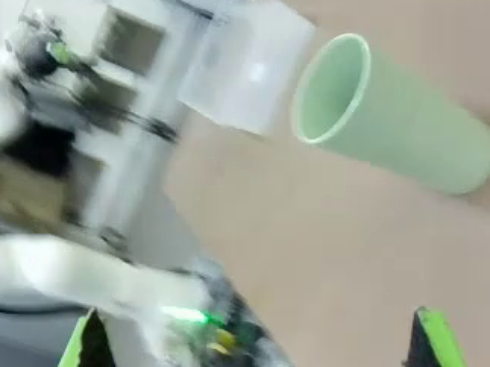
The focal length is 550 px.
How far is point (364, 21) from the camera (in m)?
0.699
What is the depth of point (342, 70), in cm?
42.9
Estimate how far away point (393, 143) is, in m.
0.385
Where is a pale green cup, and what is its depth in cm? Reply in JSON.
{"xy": [361, 106], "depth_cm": 36.1}
